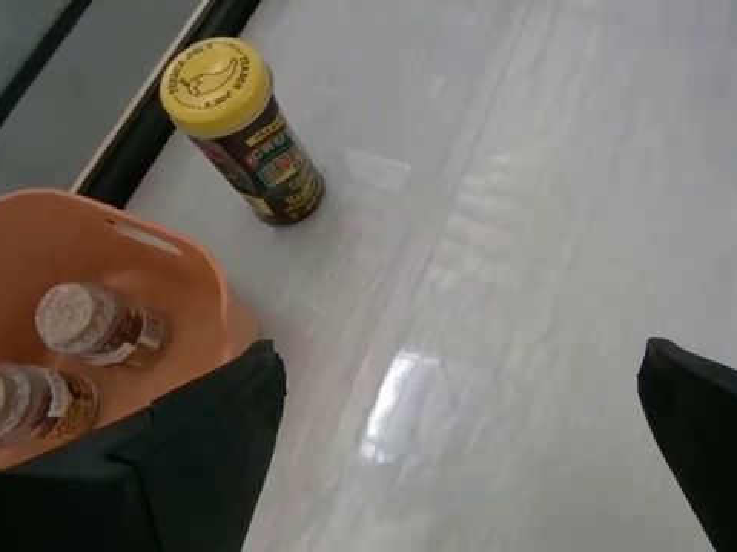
The orange bin at [13, 292] lies at a distance from the yellow-lidded jar at [240, 131] of about 6.3 inches.
The depth of the yellow-lidded jar at [240, 131] is 9.4 inches.
The spot at [301, 322] and the spot at [25, 105] sit about 65.6 inches from each other.
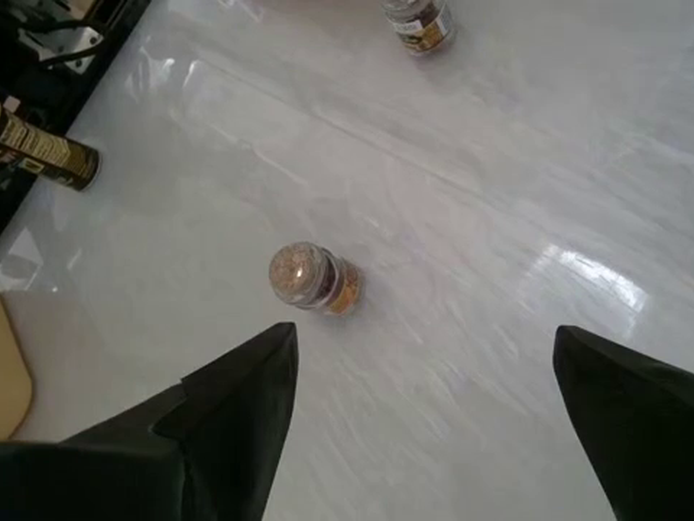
The small grey-topped jar at [311, 277] lies at a distance from the spot at [52, 417] of about 13.3 inches.
The depth of the small grey-topped jar at [311, 277] is 10.8 inches.
The spot at [372, 308] and the spot at [275, 29] sit about 11.3 inches from each other.
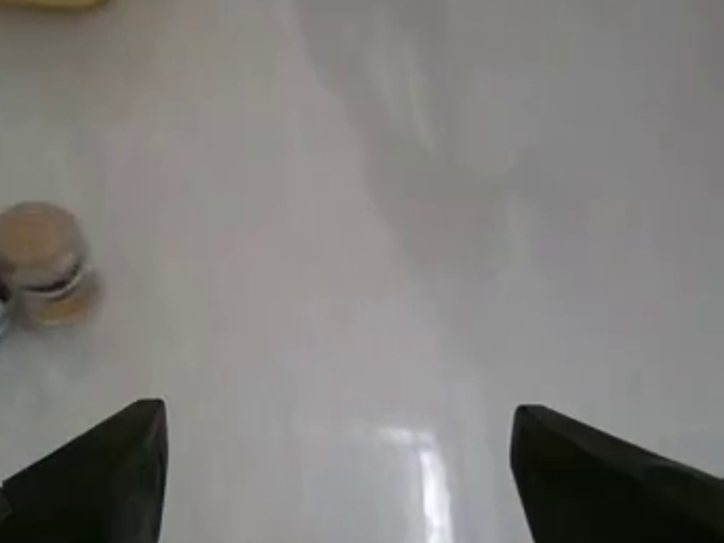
The spot at [152, 447] lies at a distance from the small grey-topped jar at [43, 264] of about 8.2 inches.
The depth of the small grey-topped jar at [43, 264] is 10.6 inches.
The spot at [257, 487] and the spot at [369, 123] sit about 8.4 inches from each other.
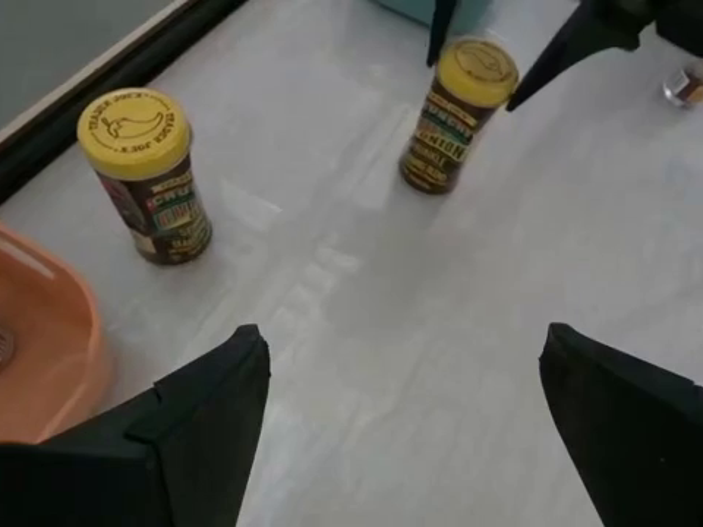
The spot at [94, 126] lies at a distance from the spot at [279, 261] of about 5.5 inches.
The depth of the spot at [94, 126] is 8.8 inches.
The spot at [333, 457] and the spot at [223, 470] sit about 8.4 inches from each other.
